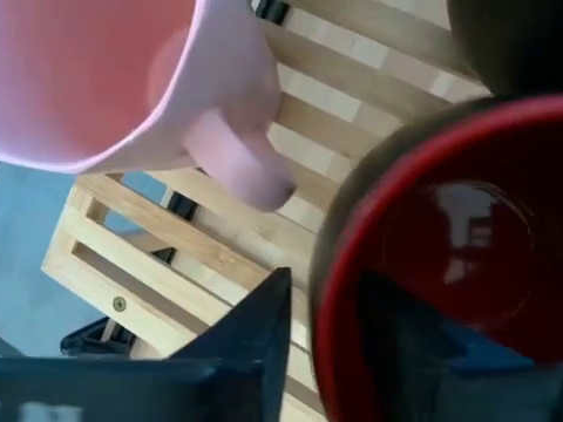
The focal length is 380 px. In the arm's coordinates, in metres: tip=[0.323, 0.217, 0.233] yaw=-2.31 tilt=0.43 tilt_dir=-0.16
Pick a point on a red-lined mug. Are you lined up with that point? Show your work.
Red-lined mug: pixel (495, 235)
Spot straight below the gripper: (347, 256)
Gap right in the image ≈ 0.063 m
Gap up in the image ≈ 0.011 m
Image right, in the arm's axes = (cos(yaw), sin(yaw)) = (cos(-2.31), sin(-2.31)) = (-0.674, -0.739)
Image up, in the arm's axes = (-sin(yaw), cos(yaw)) = (0.739, -0.674)
Move = gap right * image right + gap up * image up = 0.063 * (-0.674, -0.739) + 0.011 * (0.739, -0.674) = (-0.034, -0.054) m
New position = tip + move = (0.323, 0.217) + (-0.034, -0.054) = (0.289, 0.163) m
Length of the move = sqrt((-0.034)^2 + (-0.054)^2) = 0.064 m
Lined up (within 0.02 m)? 0.064 >= 0.02, so no
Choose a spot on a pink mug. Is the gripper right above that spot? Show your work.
Pink mug: pixel (83, 82)
Spot straight below the gripper: (347, 256)
Gap right in the image ≈ -0.093 m
Gap up in the image ≈ 0.069 m
Image right, in the arm's axes = (cos(yaw), sin(yaw)) = (cos(-2.31), sin(-2.31)) = (-0.674, -0.739)
Image up, in the arm's axes = (-sin(yaw), cos(yaw)) = (0.739, -0.674)
Move = gap right * image right + gap up * image up = -0.093 * (-0.674, -0.739) + 0.069 * (0.739, -0.674) = (0.114, 0.022) m
New position = tip + move = (0.323, 0.217) + (0.114, 0.022) = (0.437, 0.239) m
Length of the move = sqrt(0.114^2 + 0.022^2) = 0.116 m
Lined up (within 0.02 m)? 0.116 >= 0.02, so no
